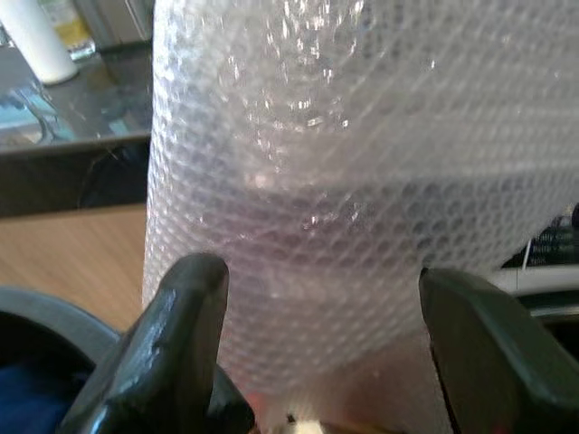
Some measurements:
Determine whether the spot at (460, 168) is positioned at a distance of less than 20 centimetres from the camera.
Yes.

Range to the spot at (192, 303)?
6.9 centimetres.

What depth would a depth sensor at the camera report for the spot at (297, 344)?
17.2 centimetres.

